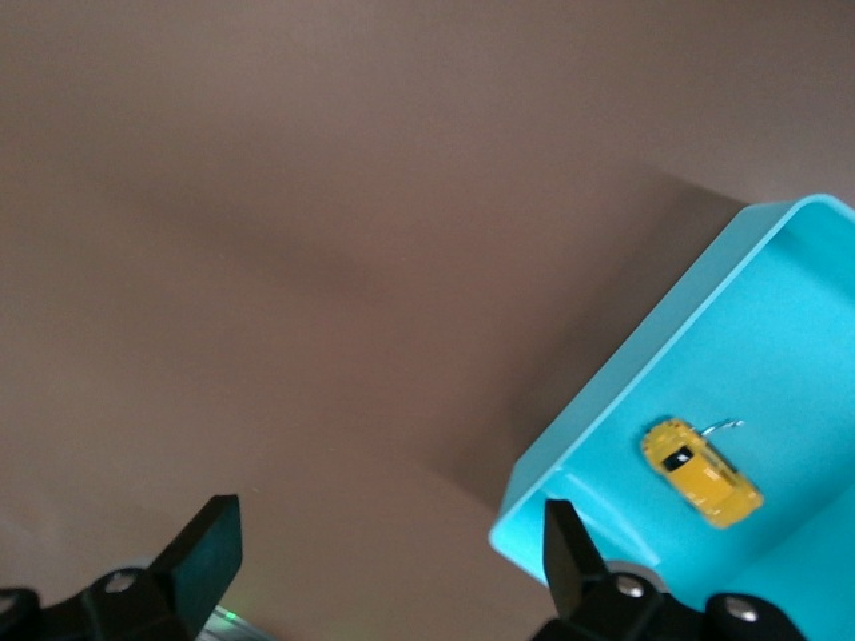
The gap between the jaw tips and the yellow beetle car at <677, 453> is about 33.2 cm.
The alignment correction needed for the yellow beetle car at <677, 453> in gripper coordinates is 21.3 cm right and 7.5 cm down.
